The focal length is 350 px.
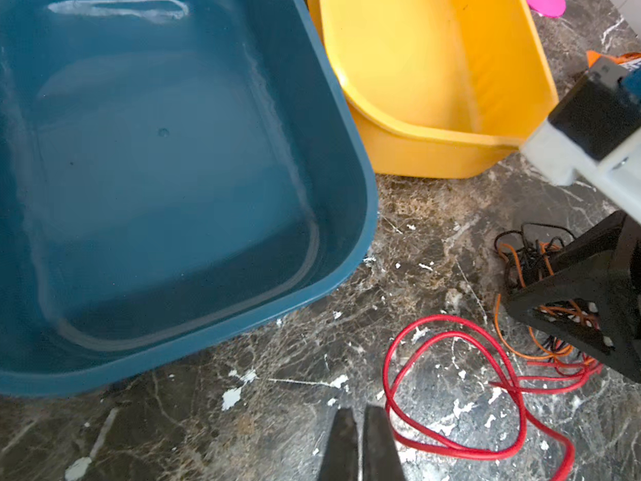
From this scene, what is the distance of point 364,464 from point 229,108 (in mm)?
203

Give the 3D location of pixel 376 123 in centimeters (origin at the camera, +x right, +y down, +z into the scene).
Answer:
(2.9, -5.6, 17.4)

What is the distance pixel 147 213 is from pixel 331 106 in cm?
11.0

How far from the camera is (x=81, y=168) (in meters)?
0.194

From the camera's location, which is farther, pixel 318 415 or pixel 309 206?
pixel 309 206

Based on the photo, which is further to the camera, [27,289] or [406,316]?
[406,316]

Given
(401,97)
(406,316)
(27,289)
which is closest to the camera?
(27,289)

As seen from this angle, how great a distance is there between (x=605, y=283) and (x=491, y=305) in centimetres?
8.2

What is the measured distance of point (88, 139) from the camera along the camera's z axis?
19.9 cm

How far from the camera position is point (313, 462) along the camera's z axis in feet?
0.586

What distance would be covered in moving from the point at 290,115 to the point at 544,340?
225mm

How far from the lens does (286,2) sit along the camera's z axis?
0.615 ft

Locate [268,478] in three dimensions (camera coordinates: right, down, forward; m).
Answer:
(-0.024, 0.106, 0.173)

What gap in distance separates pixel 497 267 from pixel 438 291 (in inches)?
2.15

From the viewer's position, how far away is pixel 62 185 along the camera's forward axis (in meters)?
0.189

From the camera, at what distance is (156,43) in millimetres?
226

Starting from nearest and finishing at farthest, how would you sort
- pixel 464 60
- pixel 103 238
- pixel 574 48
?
pixel 103 238
pixel 464 60
pixel 574 48

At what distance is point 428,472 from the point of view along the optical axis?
18.8 cm

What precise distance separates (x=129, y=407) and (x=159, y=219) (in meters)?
0.085

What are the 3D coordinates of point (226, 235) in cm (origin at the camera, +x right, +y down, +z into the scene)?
(-5.1, -0.3, 20.0)

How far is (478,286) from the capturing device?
23.1 cm

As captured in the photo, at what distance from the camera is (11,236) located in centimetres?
17.0

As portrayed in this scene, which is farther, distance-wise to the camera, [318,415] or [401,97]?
[401,97]
